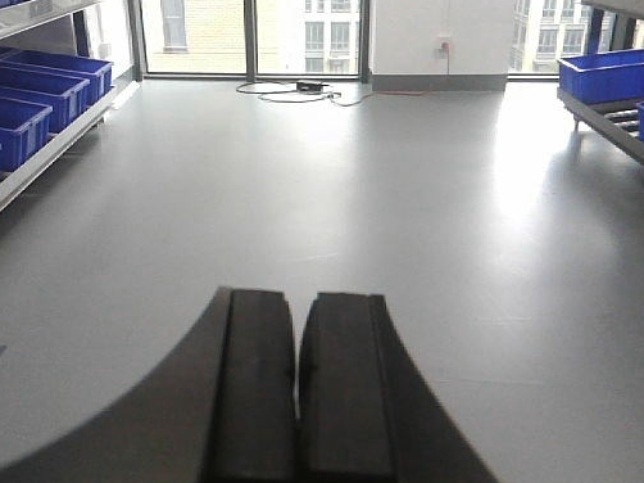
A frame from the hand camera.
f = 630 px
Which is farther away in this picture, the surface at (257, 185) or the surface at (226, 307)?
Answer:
surface at (257, 185)
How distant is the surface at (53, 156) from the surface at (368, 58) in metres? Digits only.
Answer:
2.55
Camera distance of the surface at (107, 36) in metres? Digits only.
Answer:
3.87
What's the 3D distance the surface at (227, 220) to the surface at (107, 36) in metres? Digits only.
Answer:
2.20
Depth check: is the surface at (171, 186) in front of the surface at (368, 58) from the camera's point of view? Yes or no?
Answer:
yes
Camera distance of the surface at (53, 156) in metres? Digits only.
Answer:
2.51
